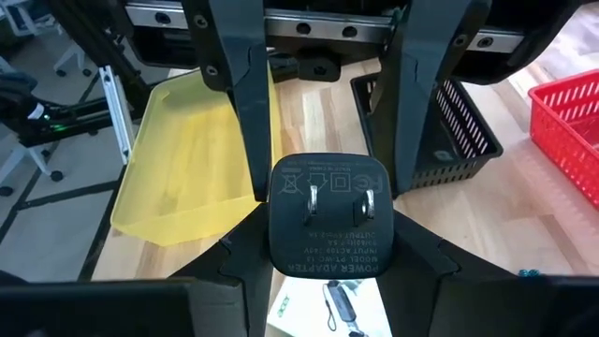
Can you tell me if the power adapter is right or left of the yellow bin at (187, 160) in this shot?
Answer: right
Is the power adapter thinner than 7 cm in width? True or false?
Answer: true
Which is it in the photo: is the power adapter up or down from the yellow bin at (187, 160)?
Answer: down
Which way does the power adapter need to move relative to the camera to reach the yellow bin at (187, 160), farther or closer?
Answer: farther
